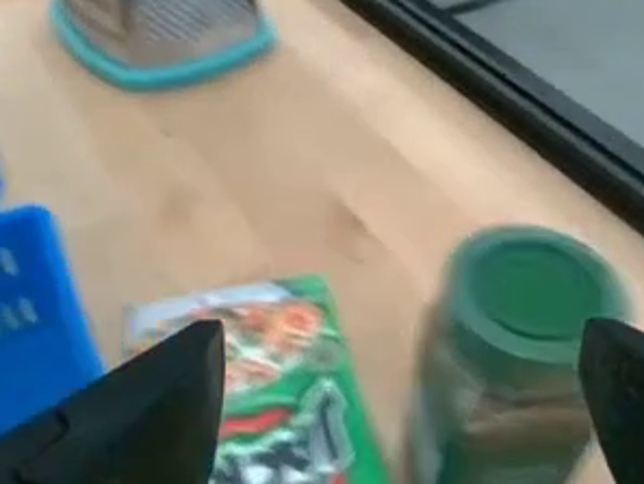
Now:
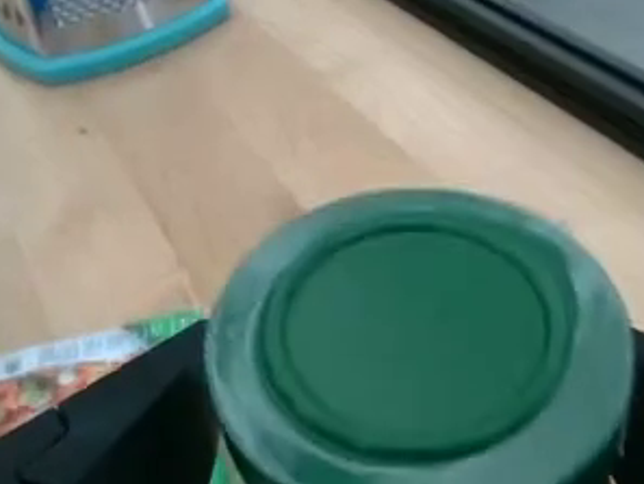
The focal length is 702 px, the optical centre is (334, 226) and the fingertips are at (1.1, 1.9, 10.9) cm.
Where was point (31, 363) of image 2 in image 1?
[215, 301]
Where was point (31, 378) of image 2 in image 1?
[219, 311]
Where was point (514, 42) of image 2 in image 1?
[503, 98]
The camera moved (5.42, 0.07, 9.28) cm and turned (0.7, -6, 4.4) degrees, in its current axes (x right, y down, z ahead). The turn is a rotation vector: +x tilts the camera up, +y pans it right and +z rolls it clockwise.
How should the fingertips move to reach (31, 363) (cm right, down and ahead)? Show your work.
Same point in image 1: (215, 301)
Lens distortion: small
With the camera's turn undone = (215, 301) rotated by (-0.7, 6, -4.4) degrees = (296, 315)
Parallax in x = 296 - 31 = 265 px
Pixels from centre = 296 - 334 = -38 px
Depth = (focal length × move right - pixels from centre × move ahead) / parallax = (702 × 5.42 - (-38) × 9.28) / 265 = (3804.84 - (-352.64)) / 265 = 4157.48 / 265 = 15.7 cm
Right of the camera = (x - centre x) × depth / focal length = (31 - 334) × 15.7 / 702 = -6.8 cm
Down from the camera = (y - centre y) × depth / focal length = (363 - 226) × 15.7 / 702 = 3.1 cm
Offset = (right, down, depth) - fingertips = (-6.8, 3.1, 15.7) - (1.1, 1.9, 10.9) = (-7.9, 1.2, 4.8) cm
Would the fingertips close on that exact spot? no
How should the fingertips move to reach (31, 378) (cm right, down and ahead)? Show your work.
Same point in image 1: (219, 311)
Lens distortion: small
With the camera's turn undone = (219, 311) rotated by (-0.7, 6, -4.4) degrees = (300, 324)
Parallax in x = 300 - 31 = 269 px
Pixels from centre = 300 - 334 = -34 px
Depth = (focal length × move right - pixels from centre × move ahead) / parallax = (702 × 5.42 - (-34) × 9.28) / 269 = (3804.84 - (-315.52)) / 269 = 4120.36 / 269 = 15.3 cm
Right of the camera = (x - centre x) × depth / focal length = (31 - 334) × 15.3 / 702 = -6.6 cm
Down from the camera = (y - centre y) × depth / focal length = (378 - 226) × 15.3 / 702 = 3.3 cm
Offset = (right, down, depth) - fingertips = (-6.6, 3.3, 15.3) - (1.1, 1.9, 10.9) = (-7.7, 1.4, 4.4) cm
Would the fingertips close on that exact spot? no
